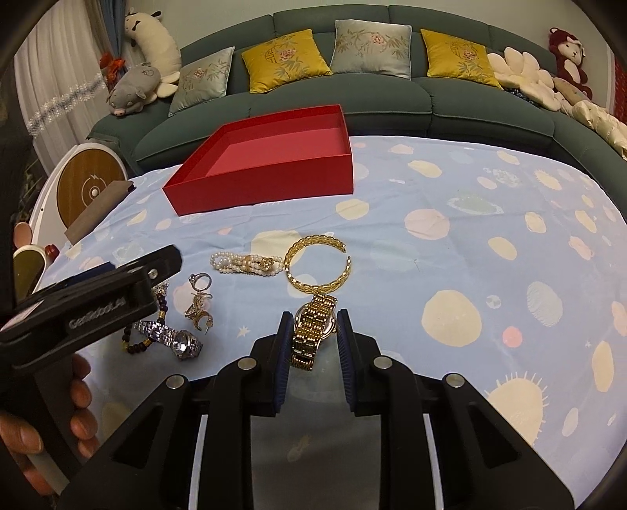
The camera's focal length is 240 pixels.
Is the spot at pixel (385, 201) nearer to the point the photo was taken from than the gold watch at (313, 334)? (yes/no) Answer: no
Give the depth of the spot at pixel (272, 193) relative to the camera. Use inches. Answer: 10.5 inches from the camera.
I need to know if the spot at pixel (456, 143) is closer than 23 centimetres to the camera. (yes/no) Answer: no
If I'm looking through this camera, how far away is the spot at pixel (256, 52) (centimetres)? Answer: About 94.4 centimetres.
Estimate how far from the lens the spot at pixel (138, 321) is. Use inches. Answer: Around 7.1 inches.
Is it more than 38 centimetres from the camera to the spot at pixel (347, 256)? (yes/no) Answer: no
